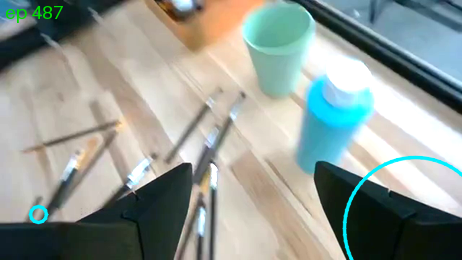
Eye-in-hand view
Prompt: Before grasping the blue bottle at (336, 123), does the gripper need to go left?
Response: No.

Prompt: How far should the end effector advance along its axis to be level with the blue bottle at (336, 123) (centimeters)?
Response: 6.9 cm.

